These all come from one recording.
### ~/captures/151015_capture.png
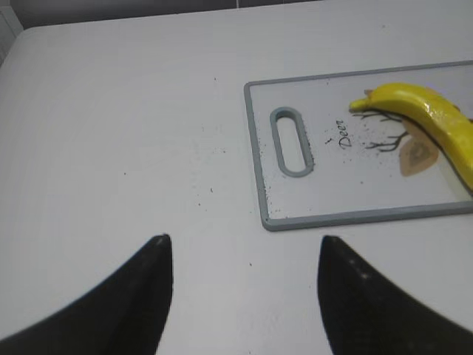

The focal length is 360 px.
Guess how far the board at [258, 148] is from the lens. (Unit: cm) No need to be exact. 44
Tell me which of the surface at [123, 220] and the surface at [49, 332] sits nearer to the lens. surface at [49, 332]
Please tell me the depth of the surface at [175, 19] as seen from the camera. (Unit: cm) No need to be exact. 63
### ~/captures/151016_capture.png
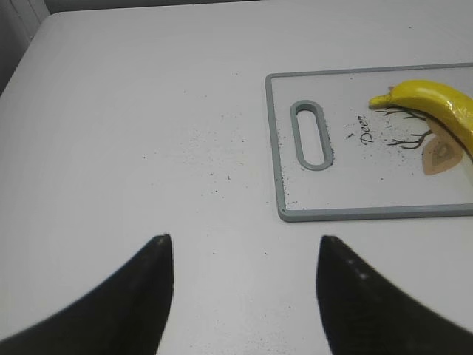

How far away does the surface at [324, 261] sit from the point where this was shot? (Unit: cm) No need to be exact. 11
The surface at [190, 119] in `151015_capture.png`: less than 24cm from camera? No.
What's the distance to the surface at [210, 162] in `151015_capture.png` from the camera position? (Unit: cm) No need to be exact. 43
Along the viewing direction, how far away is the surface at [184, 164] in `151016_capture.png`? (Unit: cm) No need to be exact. 42
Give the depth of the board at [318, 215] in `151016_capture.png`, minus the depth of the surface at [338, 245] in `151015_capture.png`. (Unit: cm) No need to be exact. 25
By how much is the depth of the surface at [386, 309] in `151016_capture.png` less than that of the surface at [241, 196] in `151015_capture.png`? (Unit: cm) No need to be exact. 32
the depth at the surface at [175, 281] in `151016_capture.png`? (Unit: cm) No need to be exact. 34
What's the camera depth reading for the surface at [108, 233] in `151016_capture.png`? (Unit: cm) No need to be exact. 37
